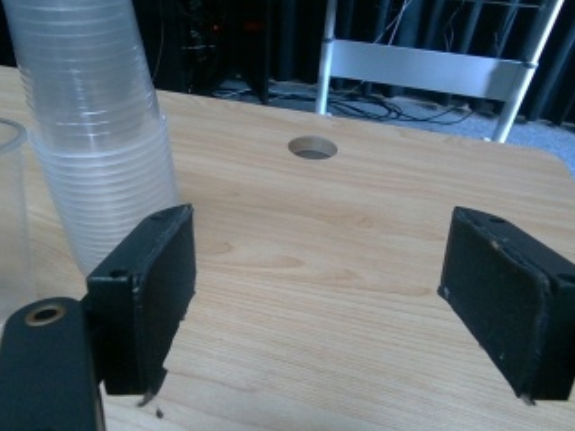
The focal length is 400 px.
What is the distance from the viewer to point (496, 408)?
0.638 feet

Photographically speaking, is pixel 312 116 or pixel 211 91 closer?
pixel 312 116

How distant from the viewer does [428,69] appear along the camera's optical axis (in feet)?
5.09

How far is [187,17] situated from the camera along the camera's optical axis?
5.602ft

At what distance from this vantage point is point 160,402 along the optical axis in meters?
0.19

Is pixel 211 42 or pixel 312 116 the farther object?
pixel 211 42

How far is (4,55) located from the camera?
134.1 cm

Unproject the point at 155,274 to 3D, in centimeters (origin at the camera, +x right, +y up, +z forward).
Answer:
(-2.7, -1.2, 7.9)

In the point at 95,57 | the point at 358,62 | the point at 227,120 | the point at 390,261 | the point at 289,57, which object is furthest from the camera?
the point at 289,57

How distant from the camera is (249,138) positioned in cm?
40.9

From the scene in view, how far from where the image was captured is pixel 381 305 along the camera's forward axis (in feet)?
0.80

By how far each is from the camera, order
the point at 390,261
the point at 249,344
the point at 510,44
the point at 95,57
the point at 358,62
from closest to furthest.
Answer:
the point at 95,57 < the point at 249,344 < the point at 390,261 < the point at 358,62 < the point at 510,44

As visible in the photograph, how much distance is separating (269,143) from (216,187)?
9.4 cm

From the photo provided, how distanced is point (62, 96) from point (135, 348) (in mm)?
147

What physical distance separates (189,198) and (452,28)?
1.90m

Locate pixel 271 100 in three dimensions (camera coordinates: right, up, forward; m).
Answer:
(-0.084, 0.589, 2.013)

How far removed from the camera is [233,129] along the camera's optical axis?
0.42 metres

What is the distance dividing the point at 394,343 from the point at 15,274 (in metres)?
0.20

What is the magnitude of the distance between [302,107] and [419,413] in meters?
1.89

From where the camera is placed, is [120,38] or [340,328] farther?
[340,328]

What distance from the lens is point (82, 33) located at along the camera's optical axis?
6.42 inches

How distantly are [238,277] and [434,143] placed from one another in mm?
278

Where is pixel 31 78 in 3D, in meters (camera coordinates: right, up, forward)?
(-0.116, 0.062, 0.175)
